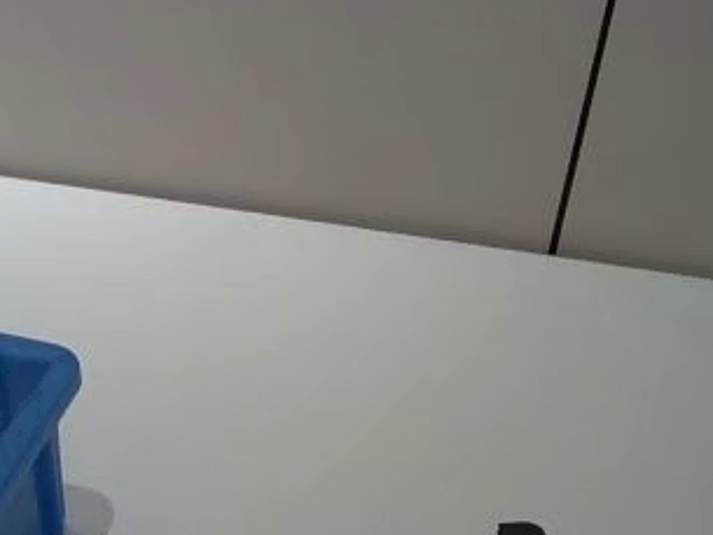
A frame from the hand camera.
<question>What's the camera depth reading for point (178, 153)?
Options: 0.359 m | 0.550 m</question>
<answer>0.550 m</answer>
<question>How far back from the lens is point (592, 5)?
Options: 0.863 m | 0.149 m | 0.480 m | 0.267 m</question>
<answer>0.480 m</answer>
<question>How far away from the viewer does point (218, 78) sit?
Options: 0.898 m | 0.524 m</question>
<answer>0.524 m</answer>
